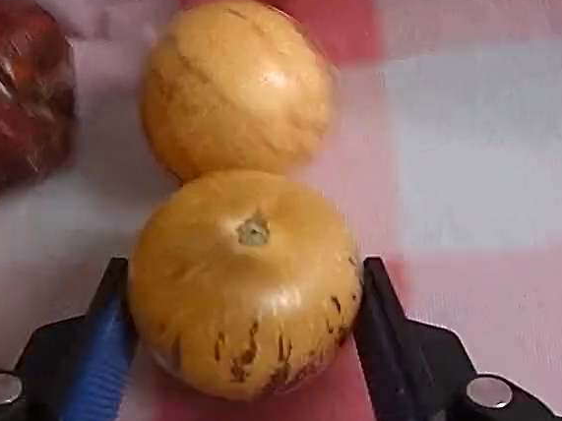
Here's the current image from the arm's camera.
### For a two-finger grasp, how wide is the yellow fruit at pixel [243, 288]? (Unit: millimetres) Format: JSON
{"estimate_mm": 41}

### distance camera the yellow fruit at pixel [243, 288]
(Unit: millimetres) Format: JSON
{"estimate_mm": 96}

